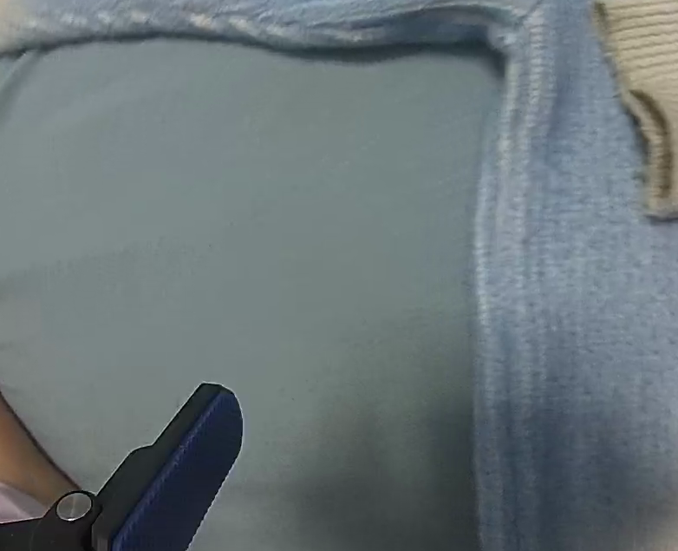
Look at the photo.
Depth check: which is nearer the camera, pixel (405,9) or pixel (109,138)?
pixel (405,9)
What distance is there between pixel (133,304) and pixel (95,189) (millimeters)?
74
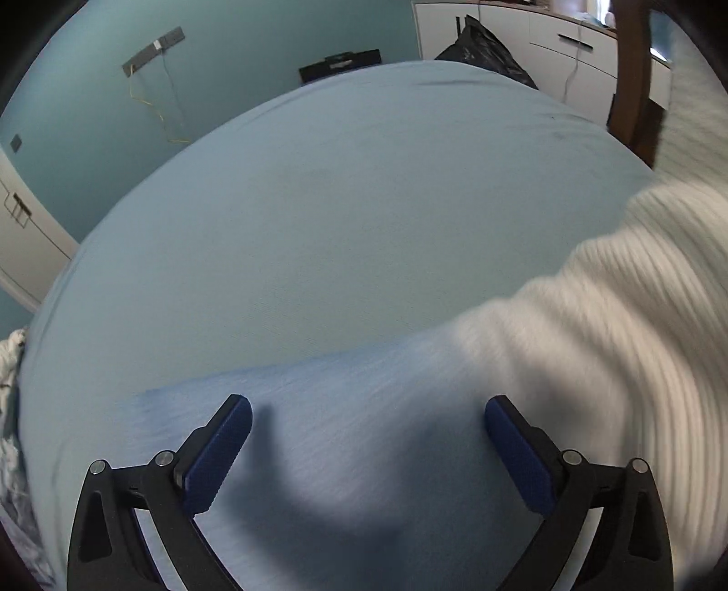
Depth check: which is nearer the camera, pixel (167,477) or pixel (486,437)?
pixel (167,477)
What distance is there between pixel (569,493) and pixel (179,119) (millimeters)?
1897
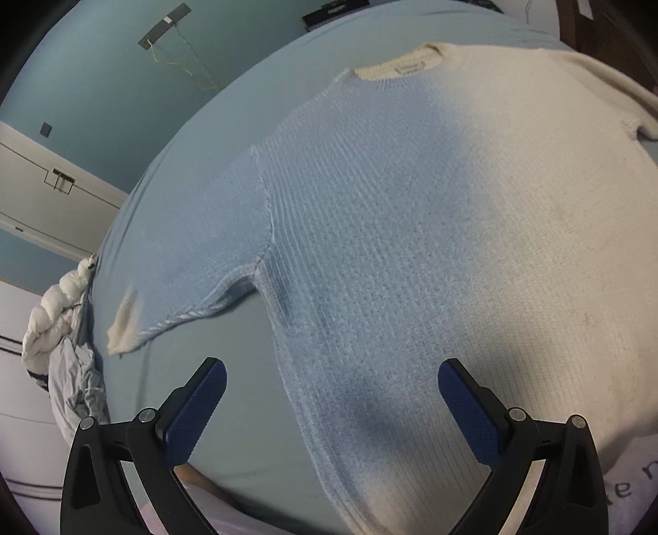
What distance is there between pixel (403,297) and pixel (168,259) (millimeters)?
445
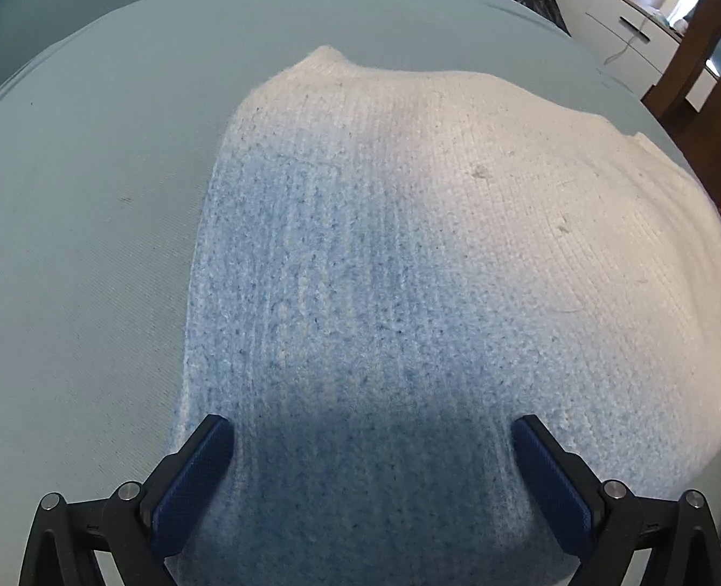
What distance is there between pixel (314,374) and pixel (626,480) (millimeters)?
162
